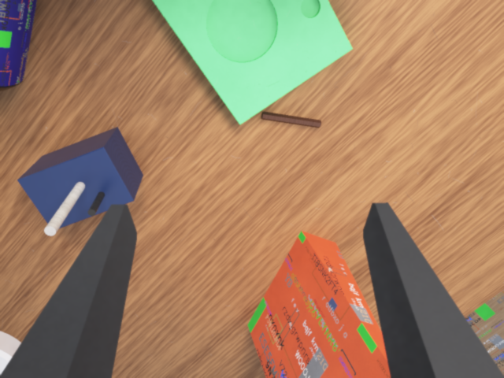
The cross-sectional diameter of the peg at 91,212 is 0.5 cm.
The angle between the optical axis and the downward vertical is 26°.
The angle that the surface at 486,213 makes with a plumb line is 90°.
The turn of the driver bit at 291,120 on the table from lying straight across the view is 10°.
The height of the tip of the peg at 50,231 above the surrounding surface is 5.5 cm.
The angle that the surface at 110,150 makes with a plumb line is 0°.
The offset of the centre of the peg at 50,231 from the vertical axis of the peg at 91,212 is 1.4 cm.
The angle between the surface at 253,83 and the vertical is 90°.
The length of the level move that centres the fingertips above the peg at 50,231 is 10.8 cm.
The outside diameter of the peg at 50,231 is 0.6 cm.
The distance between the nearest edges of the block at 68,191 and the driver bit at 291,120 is 9.9 cm.
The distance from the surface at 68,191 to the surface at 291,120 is 16.0 cm.
